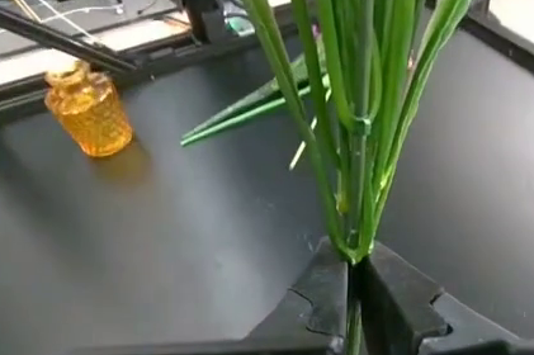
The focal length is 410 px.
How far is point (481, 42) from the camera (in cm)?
62.3
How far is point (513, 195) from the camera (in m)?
0.417
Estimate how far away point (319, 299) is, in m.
0.071
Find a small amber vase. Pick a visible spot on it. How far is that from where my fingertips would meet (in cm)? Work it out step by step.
Where the fingertips would meet: at (363, 256), depth ~ 10.9 cm
Small amber vase: at (83, 103), depth ~ 46.7 cm
Ahead = object depth - fingertip depth = 46.7 - 10.9 = 35.8 cm
Right of the fingertips ~ -28.6 cm
Down from the fingertips ~ -11.4 cm
Straight-line distance = sqrt(ahead**2 + right**2 + down**2) = sqrt(35.8**2 + (-28.6)**2 + (-11.4)**2) = 47.2 cm
